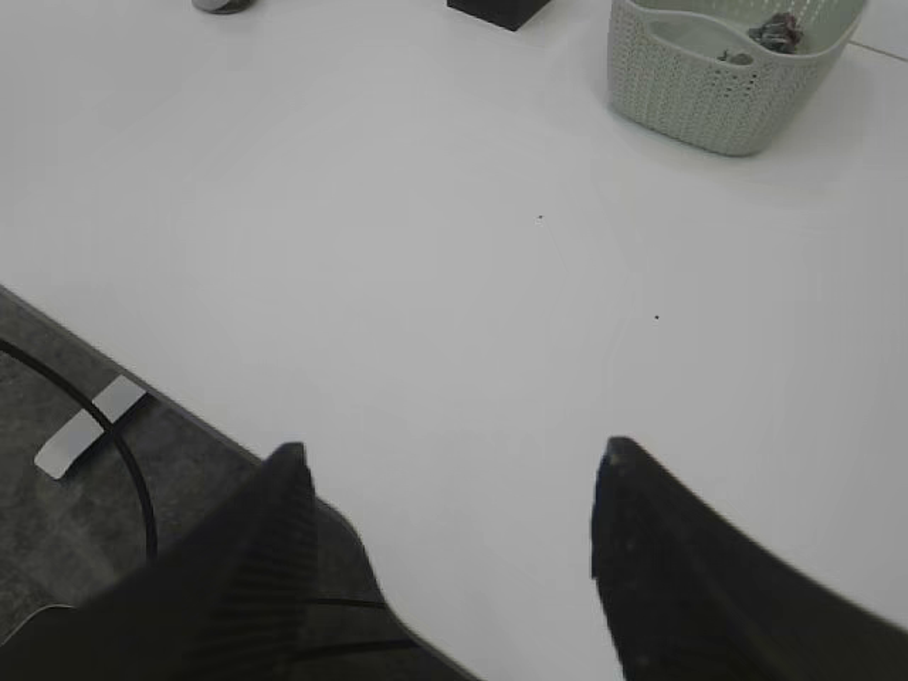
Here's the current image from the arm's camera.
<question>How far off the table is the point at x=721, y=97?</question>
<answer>It's 5.1 centimeters up.</answer>
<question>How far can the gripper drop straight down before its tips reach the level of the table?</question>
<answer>The drop is 21.2 centimeters.</answer>
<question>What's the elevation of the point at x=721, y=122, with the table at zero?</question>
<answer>It's 3.1 centimeters up.</answer>
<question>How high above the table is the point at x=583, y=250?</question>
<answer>Its height is 0.0 centimeters.</answer>
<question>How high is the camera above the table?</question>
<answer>The camera is at 32.3 centimeters.</answer>
